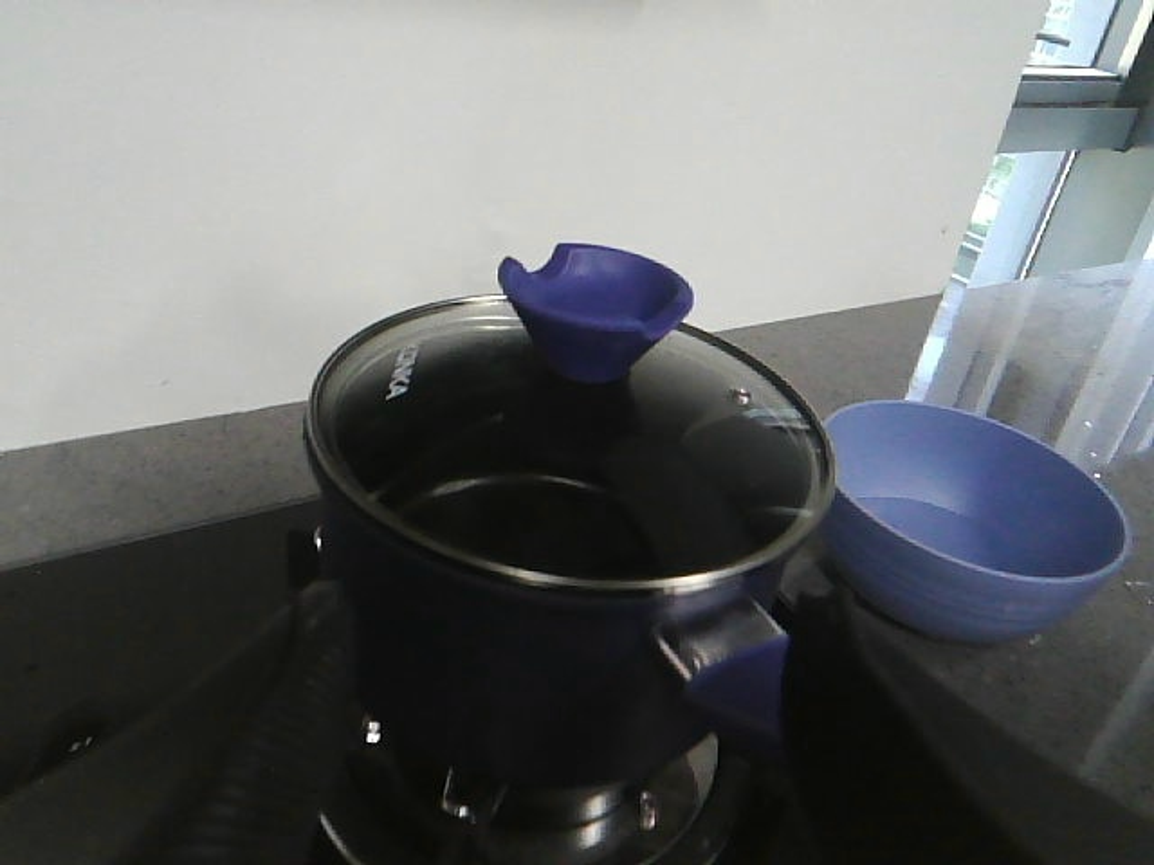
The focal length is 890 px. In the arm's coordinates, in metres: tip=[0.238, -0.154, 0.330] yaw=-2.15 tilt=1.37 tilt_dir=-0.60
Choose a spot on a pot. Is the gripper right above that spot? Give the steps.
Pot: pixel (525, 631)
Spot straight below the gripper: below the image
Error right in the image ≈ -0.002 m
Error up in the image ≈ 0.081 m
Image right, in the arm's axes = (cos(yaw), sin(yaw)) = (cos(-2.15), sin(-2.15)) = (-0.547, -0.837)
Image up, in the arm's axes = (-sin(yaw), cos(yaw)) = (0.837, -0.547)
Move = error right * image right + error up * image up = -0.002 * (-0.547, -0.837) + 0.081 * (0.837, -0.547) = (0.069, -0.043) m
Goal = tip + move = (0.238, -0.154) + (0.069, -0.043) = (0.307, -0.197) m
Distance to move = sqrt(0.069^2 + (-0.043)^2) = 0.081 m
Lined up (within 0.02 m)? 0.081 >= 0.02, so no
